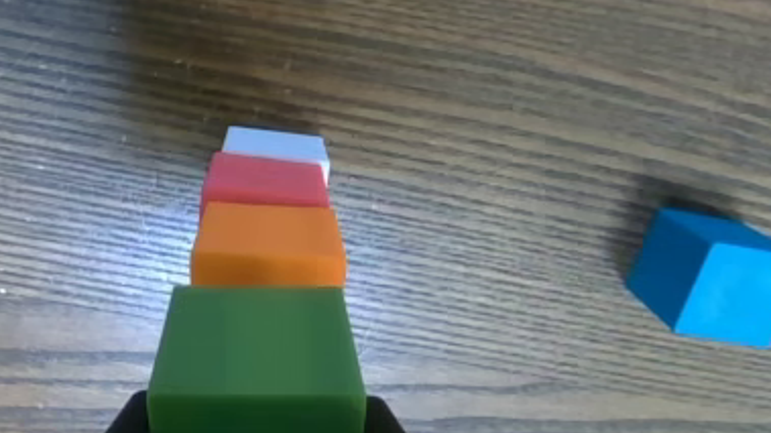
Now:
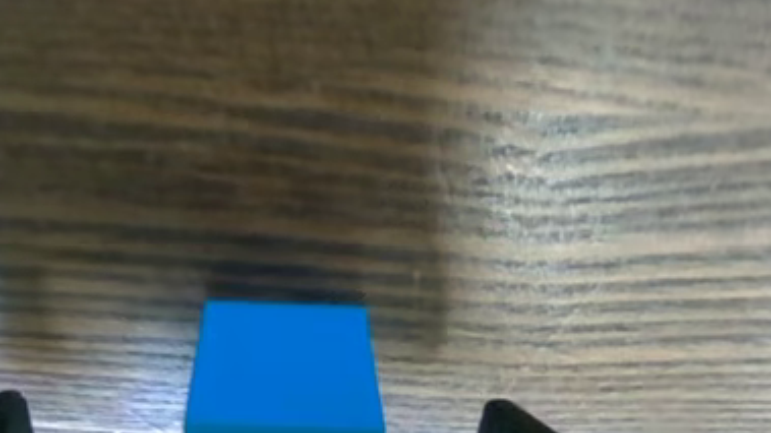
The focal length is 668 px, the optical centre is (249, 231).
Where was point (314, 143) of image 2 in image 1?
[752, 123]
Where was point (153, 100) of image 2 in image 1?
[681, 88]
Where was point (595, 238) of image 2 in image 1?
out of view
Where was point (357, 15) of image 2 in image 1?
out of view
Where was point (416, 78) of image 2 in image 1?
out of view
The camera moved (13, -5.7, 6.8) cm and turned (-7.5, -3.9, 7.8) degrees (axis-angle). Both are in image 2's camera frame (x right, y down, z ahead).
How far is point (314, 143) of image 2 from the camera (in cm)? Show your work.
In image 1: (752, 123)
Lens distortion: small
Corrected for the turn = (752, 123) rotated by (7.5, 3.9, -7.8) degrees = (821, -56)
Shift in x = 821 - 314 = 507 px
Pixels from centre = 821 - 249 = 572 px
Depth = (focal length * move right - pixels from centre * move ahead) / shift = (668 * 13 - 572 * 6.8) / 507 = (8684 - 3889.6) / 507 = 4794.4 / 507 = 9.5 cm
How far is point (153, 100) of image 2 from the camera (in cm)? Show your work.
In image 1: (681, 88)
Lens distortion: small
Corrected for the turn = (681, 88) rotated by (7.5, 3.9, -7.8) degrees = (738, -83)
Shift in x = 738 - 153 = 585 px
Pixels from centre = 738 - 249 = 489 px
Depth = (focal length * move right - pixels from centre * move ahead) / shift = (668 * 13 - 489 * 6.8) / 585 = (8684 - 3325.2) / 585 = 5358.8 / 585 = 9.2 cm
